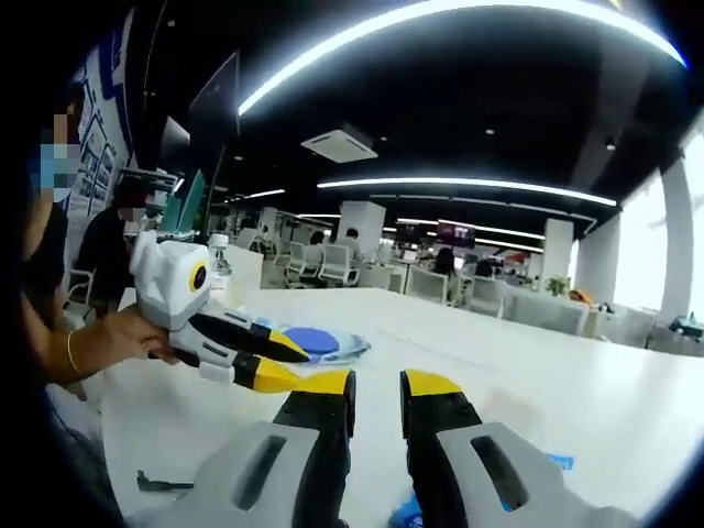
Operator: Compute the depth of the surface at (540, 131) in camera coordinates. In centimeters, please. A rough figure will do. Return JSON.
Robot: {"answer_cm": 198}
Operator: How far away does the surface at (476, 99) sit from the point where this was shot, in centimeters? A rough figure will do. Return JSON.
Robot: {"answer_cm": 192}
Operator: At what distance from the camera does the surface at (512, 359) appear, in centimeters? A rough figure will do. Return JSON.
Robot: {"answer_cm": 46}
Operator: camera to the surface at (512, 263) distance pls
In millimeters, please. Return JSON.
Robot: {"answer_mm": 4526}
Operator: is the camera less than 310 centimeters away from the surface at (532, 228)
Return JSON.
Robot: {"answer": false}
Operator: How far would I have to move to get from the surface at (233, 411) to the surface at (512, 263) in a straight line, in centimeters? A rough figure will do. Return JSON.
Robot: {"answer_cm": 541}
